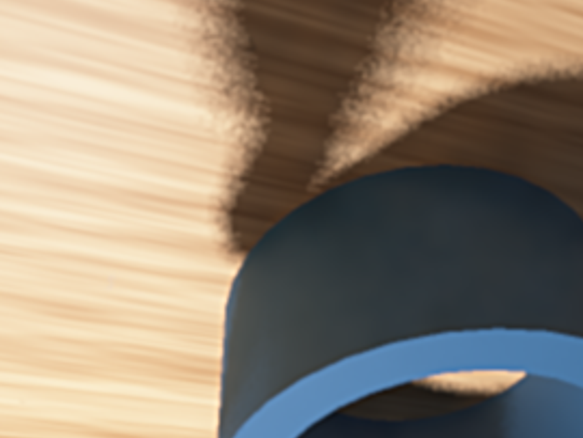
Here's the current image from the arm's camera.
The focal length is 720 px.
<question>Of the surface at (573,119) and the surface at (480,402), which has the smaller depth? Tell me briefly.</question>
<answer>the surface at (573,119)</answer>
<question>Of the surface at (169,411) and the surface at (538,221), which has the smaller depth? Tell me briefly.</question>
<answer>the surface at (538,221)</answer>
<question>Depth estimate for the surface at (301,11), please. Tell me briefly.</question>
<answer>Roughly 131 millimeters from the viewpoint.</answer>
